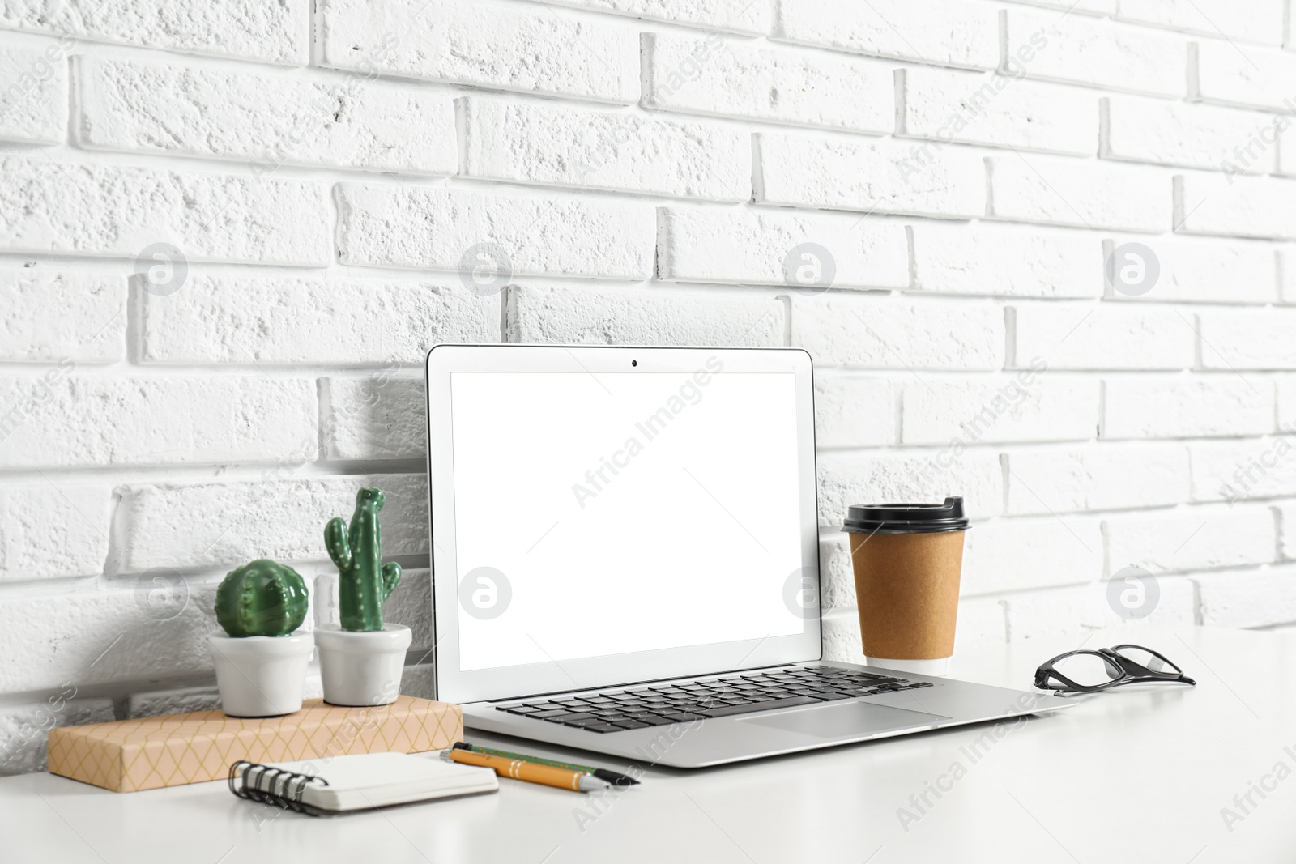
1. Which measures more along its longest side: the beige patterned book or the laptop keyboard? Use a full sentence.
Regardless of how they appear in the image, the bigger of the beige patterned book and the laptop keyboard is the laptop keyboard.
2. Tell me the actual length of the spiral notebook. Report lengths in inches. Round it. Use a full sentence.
A ruler laid along the spiral notebook would read about 5 inches.
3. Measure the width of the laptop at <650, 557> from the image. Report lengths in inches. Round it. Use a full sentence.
The physical width of the laptop at <650, 557> comes out to 12 inches.
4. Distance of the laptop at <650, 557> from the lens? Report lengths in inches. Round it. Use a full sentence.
The laptop at <650, 557> lies at roughly 51 inches from the camera.
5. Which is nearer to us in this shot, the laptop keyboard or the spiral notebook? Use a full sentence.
For the laptop keyboard versus the spiral notebook, closer to the camera is the spiral notebook.
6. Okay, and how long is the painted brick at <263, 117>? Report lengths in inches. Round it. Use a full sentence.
Tip to tip, the painted brick at <263, 117> measures about 9 inches.
